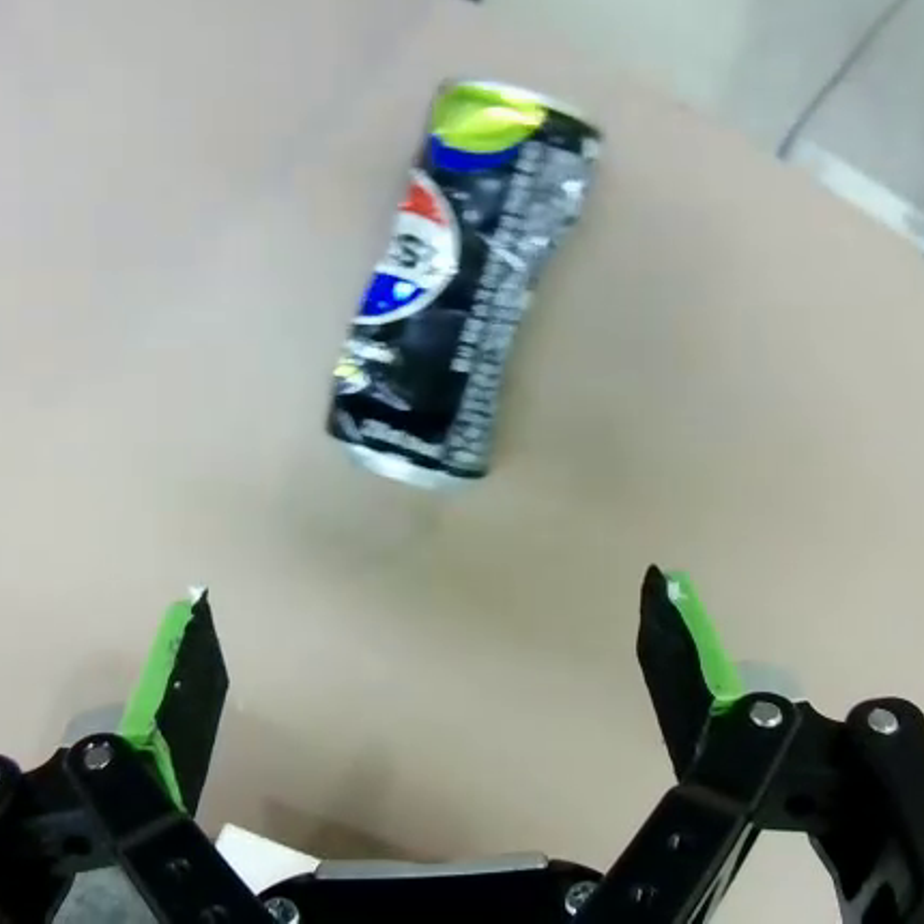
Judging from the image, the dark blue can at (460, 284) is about 11.1 cm long.
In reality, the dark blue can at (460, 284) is 4.2 cm wide.
